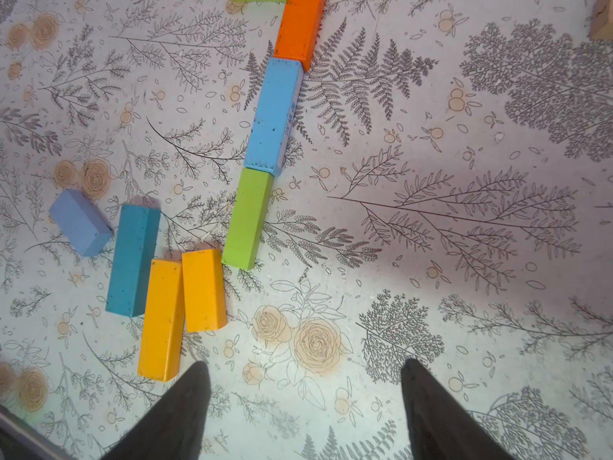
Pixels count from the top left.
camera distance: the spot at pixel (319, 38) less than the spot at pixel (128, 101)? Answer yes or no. Yes
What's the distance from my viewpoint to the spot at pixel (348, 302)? 20.5 cm
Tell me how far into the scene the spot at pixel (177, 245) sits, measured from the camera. 23.9 cm
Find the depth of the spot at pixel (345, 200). 21.0 cm
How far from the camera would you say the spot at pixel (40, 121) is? 28.3 cm
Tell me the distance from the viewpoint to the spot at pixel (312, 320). 20.9 cm
